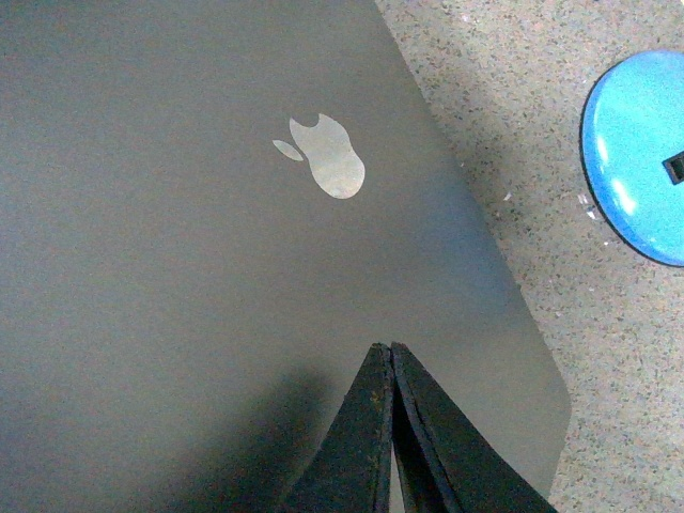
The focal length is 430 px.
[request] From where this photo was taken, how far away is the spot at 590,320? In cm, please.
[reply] 24 cm.
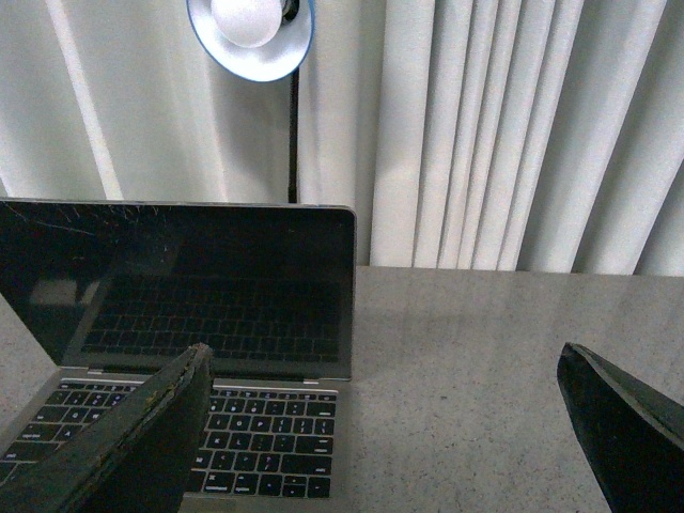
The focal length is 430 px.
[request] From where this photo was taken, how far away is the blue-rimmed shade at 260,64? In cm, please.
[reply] 40 cm.
